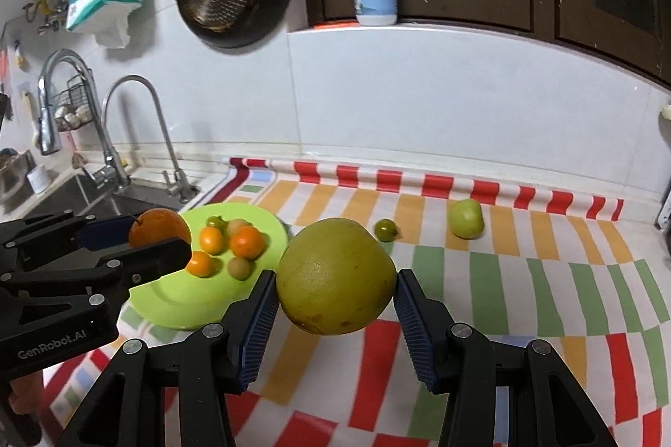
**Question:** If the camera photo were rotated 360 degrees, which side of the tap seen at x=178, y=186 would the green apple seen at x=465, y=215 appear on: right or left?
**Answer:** right

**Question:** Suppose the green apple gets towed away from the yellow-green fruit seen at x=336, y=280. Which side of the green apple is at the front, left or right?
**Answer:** right

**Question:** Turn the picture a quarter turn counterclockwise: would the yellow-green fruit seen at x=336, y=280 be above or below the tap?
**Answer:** above

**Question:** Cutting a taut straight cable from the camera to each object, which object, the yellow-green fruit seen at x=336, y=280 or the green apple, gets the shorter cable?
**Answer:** the yellow-green fruit

